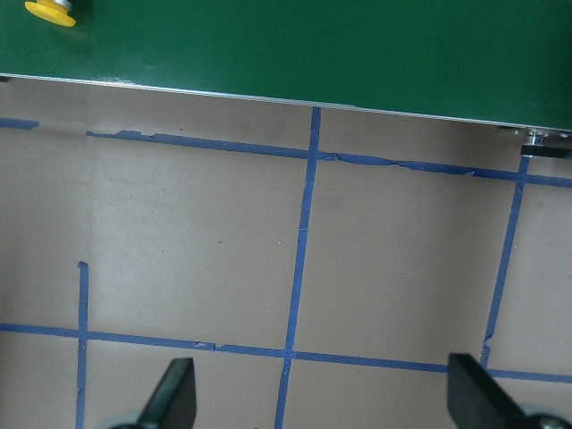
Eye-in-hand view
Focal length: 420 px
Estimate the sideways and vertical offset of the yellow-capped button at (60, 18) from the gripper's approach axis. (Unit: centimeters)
20.9 centimeters to the left; 20.4 centimeters up.

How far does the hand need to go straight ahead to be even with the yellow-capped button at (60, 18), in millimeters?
220 millimeters.

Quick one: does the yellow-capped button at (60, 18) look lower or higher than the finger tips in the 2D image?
Higher.

